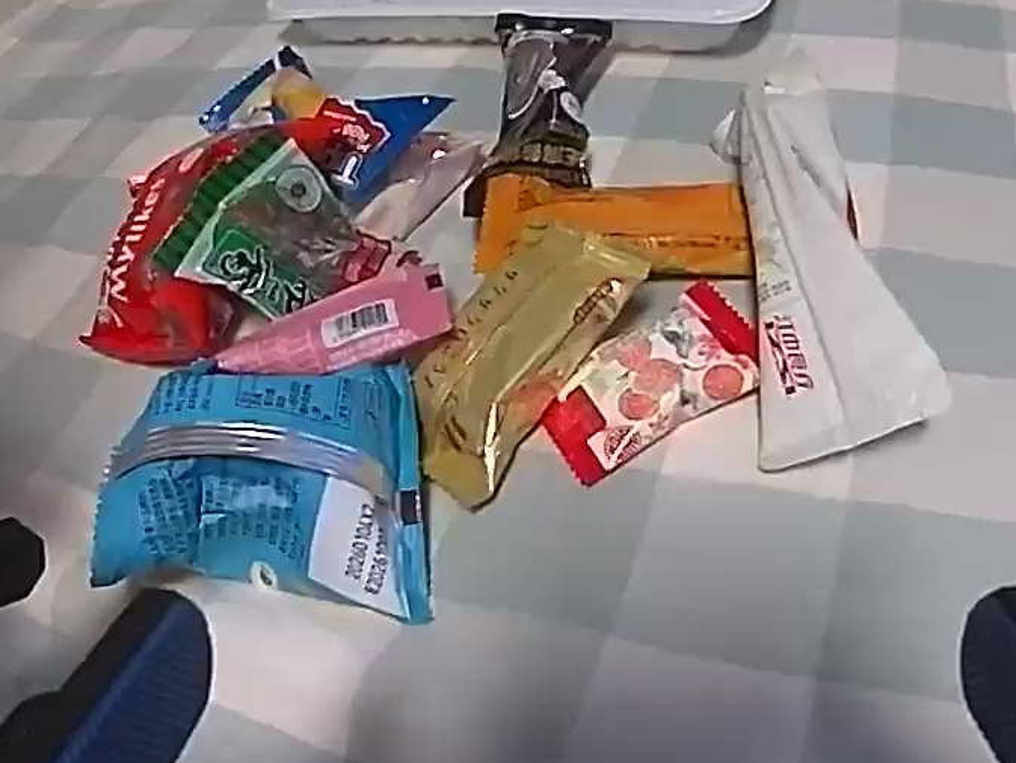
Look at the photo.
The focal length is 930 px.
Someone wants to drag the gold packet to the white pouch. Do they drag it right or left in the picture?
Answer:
Right.
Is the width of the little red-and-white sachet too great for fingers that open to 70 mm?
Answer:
No.
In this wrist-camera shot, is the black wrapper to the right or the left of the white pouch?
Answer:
Left.
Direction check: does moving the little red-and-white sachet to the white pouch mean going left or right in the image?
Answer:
Right.
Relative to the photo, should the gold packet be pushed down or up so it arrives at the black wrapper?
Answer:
Up.
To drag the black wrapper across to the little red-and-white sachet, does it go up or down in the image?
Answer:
Down.
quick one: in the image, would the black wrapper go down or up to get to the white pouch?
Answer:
Down.
